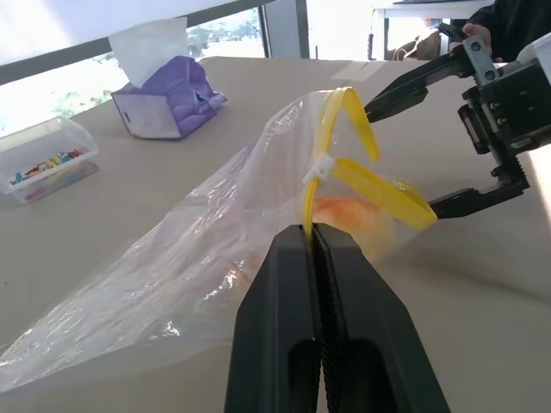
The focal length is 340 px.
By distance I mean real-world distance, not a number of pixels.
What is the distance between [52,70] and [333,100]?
768 mm

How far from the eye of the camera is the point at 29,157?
0.400 metres

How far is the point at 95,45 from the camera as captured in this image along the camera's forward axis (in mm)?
714

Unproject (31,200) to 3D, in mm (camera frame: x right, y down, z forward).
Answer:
(-256, -11, 355)

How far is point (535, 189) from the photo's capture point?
251 mm

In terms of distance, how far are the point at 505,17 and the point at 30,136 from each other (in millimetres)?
1146

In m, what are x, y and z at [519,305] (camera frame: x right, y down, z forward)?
(0.134, 0.052, 0.184)

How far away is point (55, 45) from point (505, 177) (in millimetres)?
801

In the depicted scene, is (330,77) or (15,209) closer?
(15,209)

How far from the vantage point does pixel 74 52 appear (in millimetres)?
691

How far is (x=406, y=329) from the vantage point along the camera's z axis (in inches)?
2.45

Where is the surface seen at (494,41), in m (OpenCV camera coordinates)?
(0.623, -0.479, 0.950)

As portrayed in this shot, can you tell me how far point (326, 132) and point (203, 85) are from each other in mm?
384

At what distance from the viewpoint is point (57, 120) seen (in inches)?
16.57

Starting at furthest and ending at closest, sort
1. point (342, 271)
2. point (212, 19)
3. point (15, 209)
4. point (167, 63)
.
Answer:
point (212, 19), point (167, 63), point (15, 209), point (342, 271)

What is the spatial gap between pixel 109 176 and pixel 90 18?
51.9 centimetres

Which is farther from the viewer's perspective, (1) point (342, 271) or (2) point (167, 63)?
(2) point (167, 63)

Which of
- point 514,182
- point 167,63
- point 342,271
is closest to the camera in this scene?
point 342,271

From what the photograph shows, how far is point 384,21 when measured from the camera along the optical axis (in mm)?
1295

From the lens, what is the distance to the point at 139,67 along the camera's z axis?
0.401 metres

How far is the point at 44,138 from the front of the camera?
412 mm

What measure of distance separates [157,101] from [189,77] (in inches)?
2.43

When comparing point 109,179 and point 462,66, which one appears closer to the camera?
point 462,66
